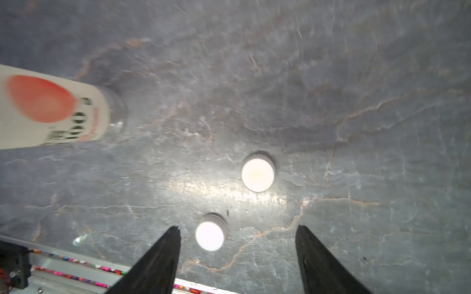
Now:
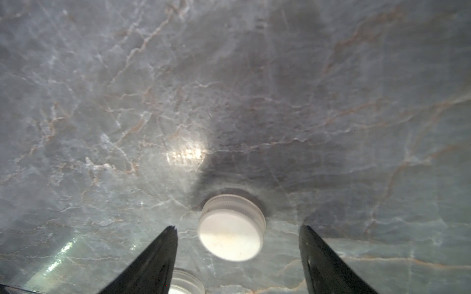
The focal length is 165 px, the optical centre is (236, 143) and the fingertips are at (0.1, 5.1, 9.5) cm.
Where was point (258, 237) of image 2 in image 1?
[273, 176]
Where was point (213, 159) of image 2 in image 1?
[255, 133]
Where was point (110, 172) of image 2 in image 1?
[196, 138]
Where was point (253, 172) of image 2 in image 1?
[273, 141]
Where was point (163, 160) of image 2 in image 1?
[229, 132]
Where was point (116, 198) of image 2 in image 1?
[192, 155]
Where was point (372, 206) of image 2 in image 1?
[327, 163]
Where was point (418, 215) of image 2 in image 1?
[347, 169]
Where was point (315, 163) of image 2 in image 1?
[301, 139]
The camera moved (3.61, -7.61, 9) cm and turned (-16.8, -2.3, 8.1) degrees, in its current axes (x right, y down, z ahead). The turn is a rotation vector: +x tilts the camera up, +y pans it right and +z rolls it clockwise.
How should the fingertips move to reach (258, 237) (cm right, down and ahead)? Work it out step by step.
Same point in image 1: (273, 176)
Lens distortion: small
With the camera's turn undone = (273, 176) rotated by (16.8, 2.3, -8.1) degrees = (280, 121)
Disparity in y = 121 - 237 = -116 px
Pixels from centre = 121 - 143 = -22 px
Depth = (focal length · move down - pixels from centre · move ahead) / disparity = (165 · (-7.61) - (-22) · 9) / (-116) = (-1255.65 - (-198)) / (-116) = -1057.65 / (-116) = 9.1 cm
Right of the camera ≈ 1.2 cm
Down from the camera ≈ 4.9 cm
From the fingertips = (right, down, depth) - fingertips = (1.2, 4.9, 9.1) - (0.1, 5.1, 9.5) = (1.1, -0.2, -0.4) cm
Would the fingertips close on that exact spot? yes
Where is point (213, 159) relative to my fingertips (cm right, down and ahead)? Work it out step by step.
Same point in image 1: (255, 133)
Lens distortion: small
With the camera's turn undone = (255, 133) rotated by (16.8, 2.3, -8.1) degrees = (258, 79)
Disparity in y = 79 - 159 = -80 px
Pixels from centre = 79 - 143 = -64 px
Depth = (focal length · move down - pixels from centre · move ahead) / disparity = (165 · (-7.61) - (-64) · 9) / (-80) = (-1255.65 - (-576)) / (-80) = -679.65 / (-80) = 8.5 cm
Right of the camera = (x - centre x) · depth / focal length = (213 - 236) · 8.5 / 165 = -1.2 cm
Down from the camera = (y - centre y) · depth / focal length = (159 - 143) · 8.5 / 165 = 0.8 cm
From the fingertips = (right, down, depth) - fingertips = (-1.2, 0.8, 8.5) - (0.1, 5.1, 9.5) = (-1.3, -4.3, -1.0) cm
Would the fingertips close on that exact spot? no
